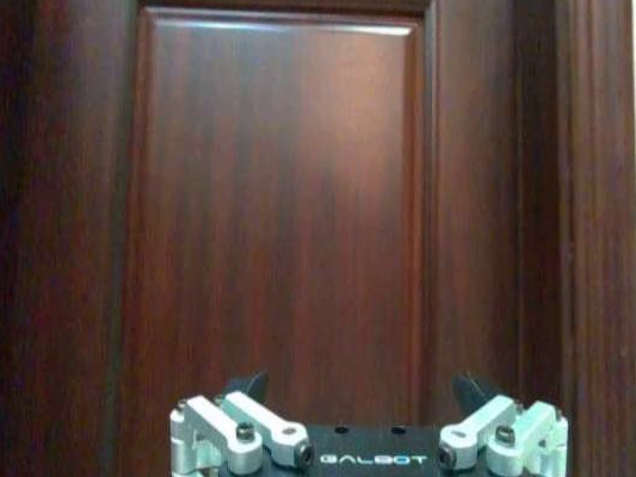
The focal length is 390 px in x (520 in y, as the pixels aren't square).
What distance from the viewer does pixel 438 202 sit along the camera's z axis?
549mm

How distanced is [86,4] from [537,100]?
64.5 cm

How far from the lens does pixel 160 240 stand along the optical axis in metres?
0.565

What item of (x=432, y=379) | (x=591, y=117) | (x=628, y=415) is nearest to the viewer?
(x=628, y=415)

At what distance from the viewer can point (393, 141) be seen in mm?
560

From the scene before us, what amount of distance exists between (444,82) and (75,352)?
596 mm

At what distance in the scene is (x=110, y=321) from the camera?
1.828 feet

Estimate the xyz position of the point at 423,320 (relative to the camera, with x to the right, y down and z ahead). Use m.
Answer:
(0.149, 0.087, 0.538)

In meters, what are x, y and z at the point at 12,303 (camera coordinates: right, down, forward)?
(-0.395, 0.064, 0.523)

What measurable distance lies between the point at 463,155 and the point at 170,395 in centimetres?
48.8

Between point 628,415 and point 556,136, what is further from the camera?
point 556,136

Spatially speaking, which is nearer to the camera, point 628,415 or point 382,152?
point 628,415

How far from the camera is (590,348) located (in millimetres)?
407

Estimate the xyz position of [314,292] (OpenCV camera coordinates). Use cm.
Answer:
(-0.4, 5.8, 55.0)

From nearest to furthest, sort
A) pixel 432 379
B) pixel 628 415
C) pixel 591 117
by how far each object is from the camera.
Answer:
pixel 628 415
pixel 591 117
pixel 432 379

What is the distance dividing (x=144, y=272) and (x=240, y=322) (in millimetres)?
146

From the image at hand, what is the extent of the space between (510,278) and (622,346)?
0.495ft

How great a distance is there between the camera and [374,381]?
0.536 m

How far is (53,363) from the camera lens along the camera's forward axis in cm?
54.7

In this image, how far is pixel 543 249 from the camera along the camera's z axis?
46.6 centimetres

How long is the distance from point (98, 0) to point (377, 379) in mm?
579

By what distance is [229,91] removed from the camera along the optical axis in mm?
579

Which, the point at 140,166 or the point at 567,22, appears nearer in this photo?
the point at 567,22
